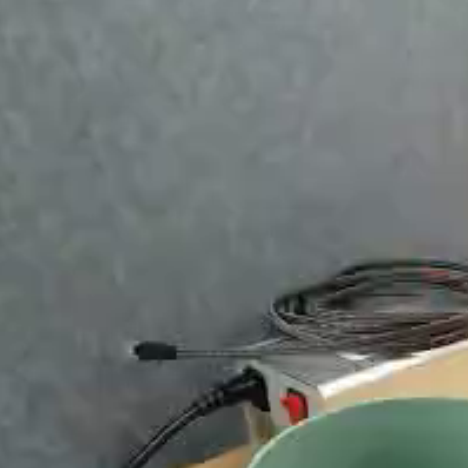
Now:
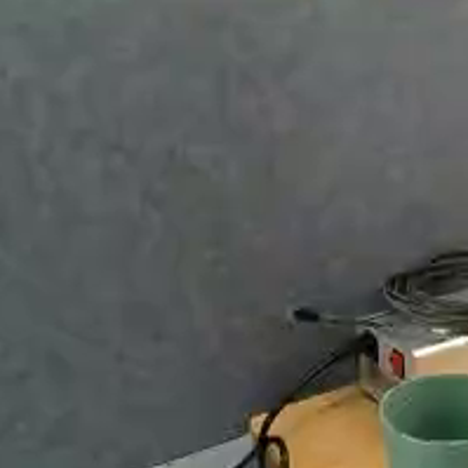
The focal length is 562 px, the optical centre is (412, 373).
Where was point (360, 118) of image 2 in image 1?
[222, 77]
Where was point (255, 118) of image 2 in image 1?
[52, 59]
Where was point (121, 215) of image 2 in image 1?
out of view
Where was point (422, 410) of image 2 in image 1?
out of view
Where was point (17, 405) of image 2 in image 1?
out of view
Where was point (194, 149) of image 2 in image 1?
out of view
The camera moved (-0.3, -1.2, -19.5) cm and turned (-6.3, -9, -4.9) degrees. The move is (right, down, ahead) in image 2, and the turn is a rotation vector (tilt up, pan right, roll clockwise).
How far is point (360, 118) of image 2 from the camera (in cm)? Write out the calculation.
In image 1: (222, 77)
Lens distortion: small
Without the rotation = (222, 77) rotated by (6.3, 9, 4.9) degrees = (336, -6)
Disparity in y = -6 - 118 = -124 px
Pixels from centre = -6 - 373 = -379 px
Depth = (focal length × move down - pixels from centre × move ahead) / disparity = (562 × (-1.2) - (-379) × (-19.5)) / (-124) = (-674.4 - 7390.5) / (-124) = -8064.9 / (-124) = 65.0 cm
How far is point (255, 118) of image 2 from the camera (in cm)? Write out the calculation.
In image 1: (52, 59)
Lens distortion: small
Without the rotation = (52, 59) rotated by (6.3, 9, 4.9) degrees = (175, -24)
Disparity in y = -24 - 118 = -142 px
Pixels from centre = -24 - 373 = -397 px
Depth = (focal length × move down - pixels from centre × move ahead) / disparity = (562 × (-1.2) - (-397) × (-19.5)) / (-142) = (-674.4 - 7741.5) / (-142) = -8415.9 / (-142) = 59.3 cm
